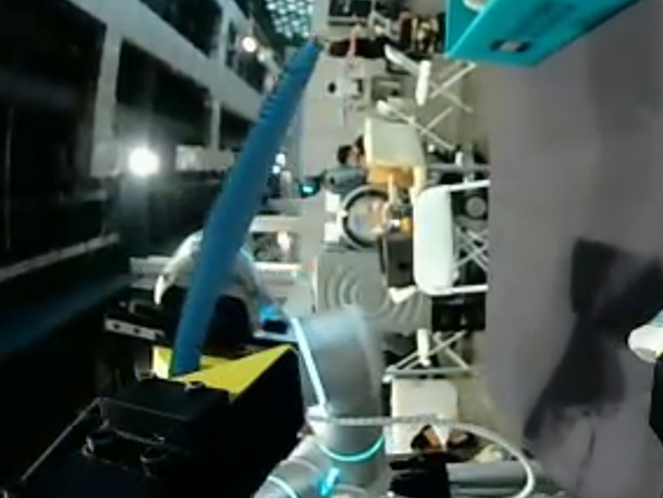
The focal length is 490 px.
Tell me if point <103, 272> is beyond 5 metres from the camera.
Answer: Yes.
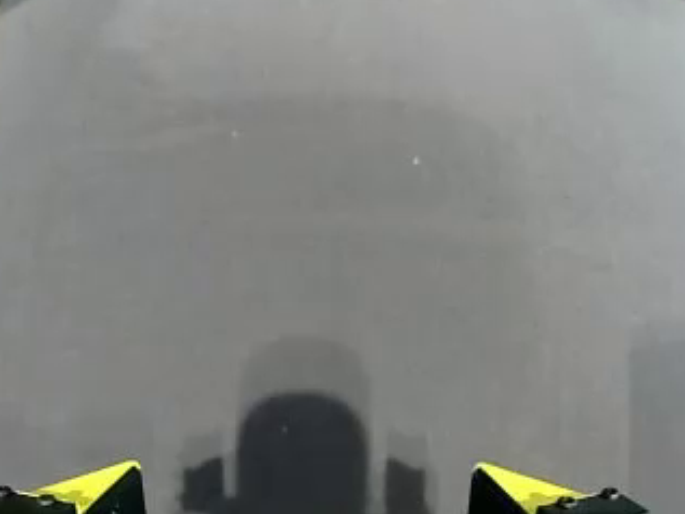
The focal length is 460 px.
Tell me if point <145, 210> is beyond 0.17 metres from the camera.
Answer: Yes.
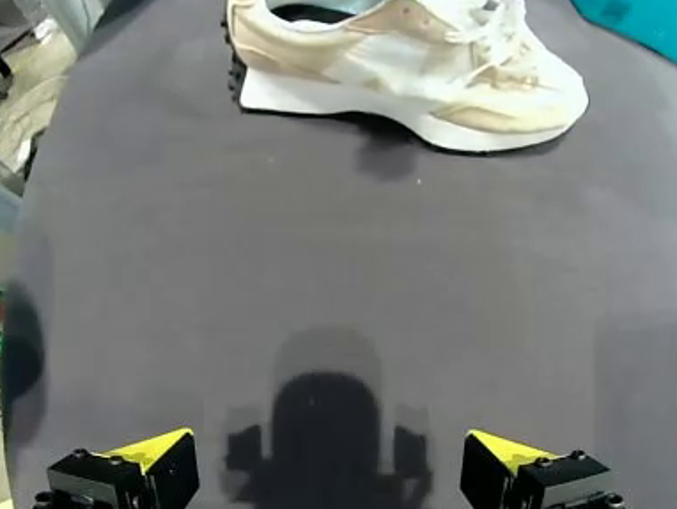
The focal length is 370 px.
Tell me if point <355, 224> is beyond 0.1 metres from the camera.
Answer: Yes.
